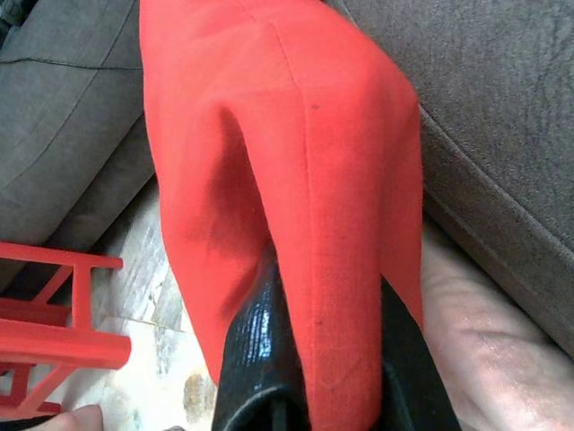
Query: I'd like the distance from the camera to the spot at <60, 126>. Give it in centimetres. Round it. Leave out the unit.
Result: 77
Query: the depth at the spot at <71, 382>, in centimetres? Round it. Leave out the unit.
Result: 105
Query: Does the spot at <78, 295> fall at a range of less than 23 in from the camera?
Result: No.
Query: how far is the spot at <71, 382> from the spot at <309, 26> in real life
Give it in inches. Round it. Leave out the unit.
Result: 50
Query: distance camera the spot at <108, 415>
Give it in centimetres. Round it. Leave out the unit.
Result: 89
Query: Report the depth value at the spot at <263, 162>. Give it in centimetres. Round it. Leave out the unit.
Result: 6
